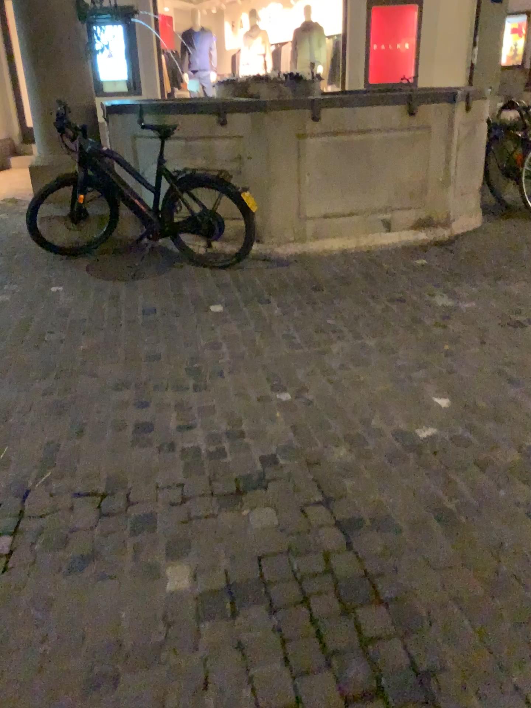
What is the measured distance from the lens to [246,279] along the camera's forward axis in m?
4.05

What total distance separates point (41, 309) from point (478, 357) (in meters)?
2.57

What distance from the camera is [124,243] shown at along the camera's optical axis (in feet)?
15.4

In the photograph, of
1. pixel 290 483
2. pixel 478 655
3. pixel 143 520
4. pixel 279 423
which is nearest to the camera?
pixel 478 655

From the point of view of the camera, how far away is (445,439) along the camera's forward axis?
7.49 feet

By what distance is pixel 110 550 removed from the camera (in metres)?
1.77

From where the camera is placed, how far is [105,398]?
2.66 m

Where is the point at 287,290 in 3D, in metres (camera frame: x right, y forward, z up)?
(0.15, 3.85, 0.37)

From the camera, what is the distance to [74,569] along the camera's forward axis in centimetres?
170

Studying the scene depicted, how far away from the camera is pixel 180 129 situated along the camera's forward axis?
4285mm

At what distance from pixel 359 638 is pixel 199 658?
39 centimetres

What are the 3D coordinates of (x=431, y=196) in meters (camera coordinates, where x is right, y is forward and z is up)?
(1.30, 4.55, 1.16)

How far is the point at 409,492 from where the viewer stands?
198 centimetres

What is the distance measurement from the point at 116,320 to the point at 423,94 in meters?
2.76

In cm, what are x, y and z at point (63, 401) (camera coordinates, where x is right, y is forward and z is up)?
(-90, 265, -25)

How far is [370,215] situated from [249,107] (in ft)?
3.91

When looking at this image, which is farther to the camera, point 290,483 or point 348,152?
point 348,152

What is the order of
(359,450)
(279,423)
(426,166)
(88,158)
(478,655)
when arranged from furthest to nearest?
(426,166) → (88,158) → (279,423) → (359,450) → (478,655)

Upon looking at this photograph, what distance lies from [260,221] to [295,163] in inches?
18.9

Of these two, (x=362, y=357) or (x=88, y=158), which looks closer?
(x=362, y=357)

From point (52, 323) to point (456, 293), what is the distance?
8.30 feet

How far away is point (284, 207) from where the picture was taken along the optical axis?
4277 millimetres

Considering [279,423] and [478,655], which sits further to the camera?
[279,423]
